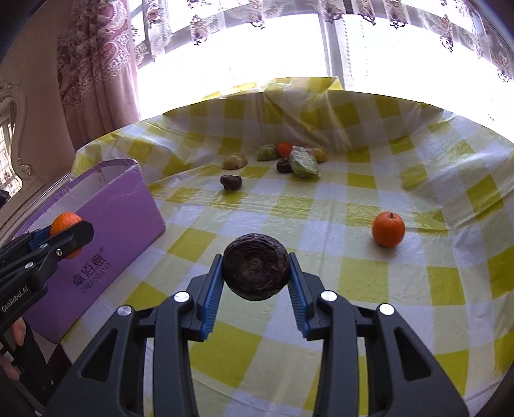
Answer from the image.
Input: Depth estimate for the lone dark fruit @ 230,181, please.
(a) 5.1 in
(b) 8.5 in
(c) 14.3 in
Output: c
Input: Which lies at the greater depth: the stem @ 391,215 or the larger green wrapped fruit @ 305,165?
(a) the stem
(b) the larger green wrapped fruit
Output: b
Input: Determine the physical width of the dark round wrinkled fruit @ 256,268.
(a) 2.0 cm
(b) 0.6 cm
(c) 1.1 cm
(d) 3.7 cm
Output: d
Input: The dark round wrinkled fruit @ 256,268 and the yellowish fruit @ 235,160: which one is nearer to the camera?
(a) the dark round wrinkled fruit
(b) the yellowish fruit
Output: a
